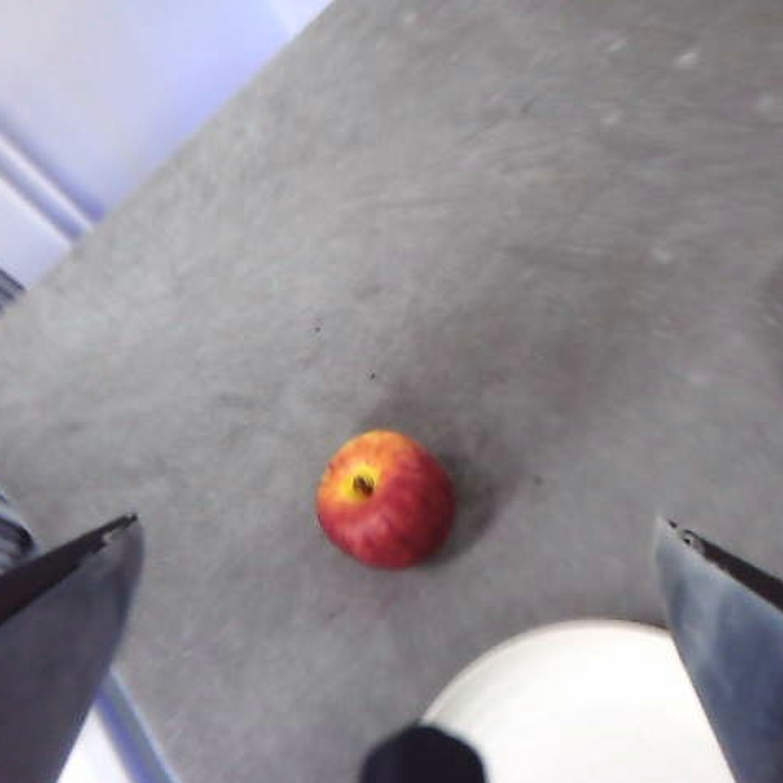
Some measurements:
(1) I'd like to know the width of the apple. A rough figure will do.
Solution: around 75 mm
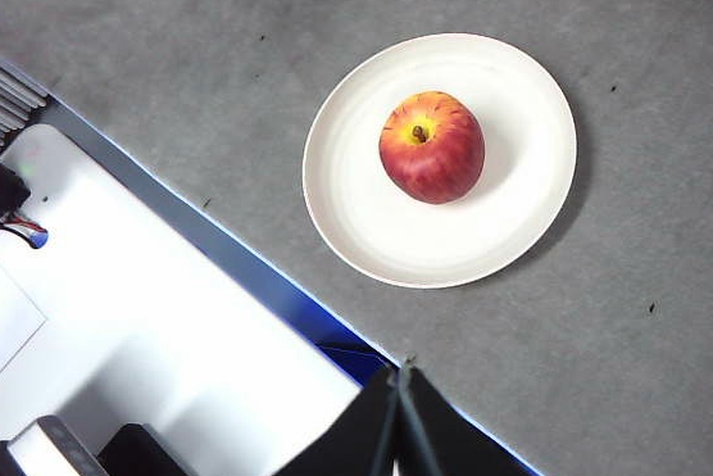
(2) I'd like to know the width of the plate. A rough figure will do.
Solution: around 198 mm
